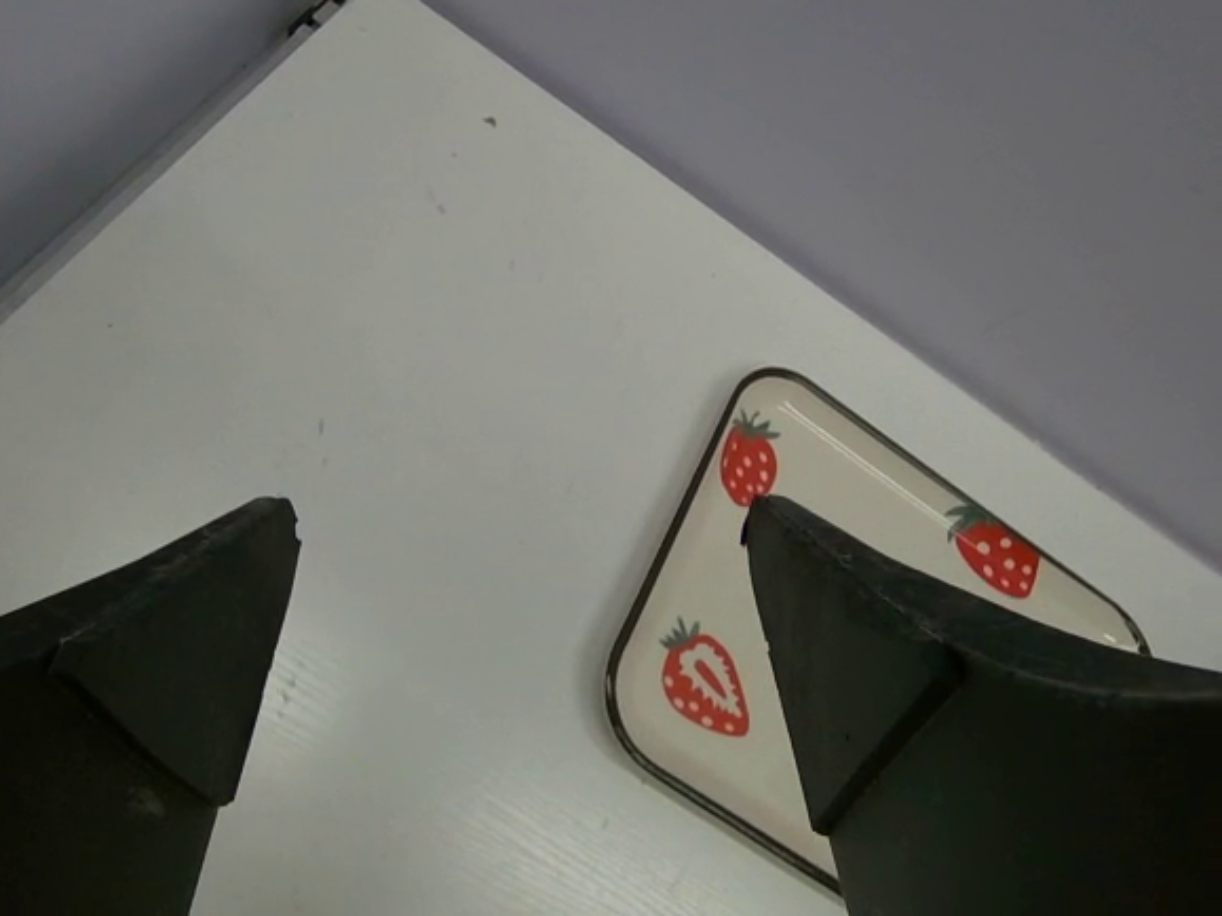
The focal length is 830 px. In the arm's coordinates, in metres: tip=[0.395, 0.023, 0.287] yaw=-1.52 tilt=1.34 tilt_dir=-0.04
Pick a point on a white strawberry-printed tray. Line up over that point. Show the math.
White strawberry-printed tray: pixel (695, 705)
Spot straight below the gripper: (330, 690)
Gap right in the image: about 0.189 m
Gap up in the image: about -0.001 m
Image right, in the arm's axes = (cos(yaw), sin(yaw)) = (cos(-1.52), sin(-1.52)) = (0.051, -0.999)
Image up, in the arm's axes = (-sin(yaw), cos(yaw)) = (0.999, 0.051)
Move = gap right * image right + gap up * image up = 0.189 * (0.051, -0.999) + (-0.001) * (0.999, 0.051) = (0.009, -0.189) m
Target = tip + move = (0.395, 0.023) + (0.009, -0.189) = (0.404, -0.166) m
Distance to move = sqrt(0.009^2 + (-0.189)^2) = 0.189 m
Lined up before the move (within 0.02 m)? 0.189 >= 0.02, so no
